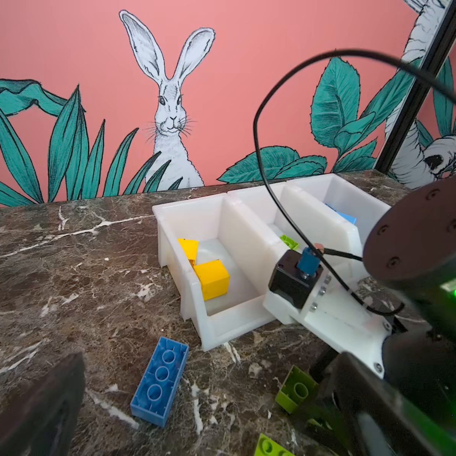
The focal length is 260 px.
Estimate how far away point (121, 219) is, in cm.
45.8
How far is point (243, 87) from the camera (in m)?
0.536
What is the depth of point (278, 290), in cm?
20.6
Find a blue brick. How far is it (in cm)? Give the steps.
Pixel: (159, 381)
Edges: (143, 375), (177, 387)
Size in pixels = √((177 − 143)² + (387 − 375)²) = 36 px
Physical size ≈ 3.5 cm
Distance from the camera = focal length × physical size / size in pixels = 260 × 3.5 / 36 = 25.3 cm
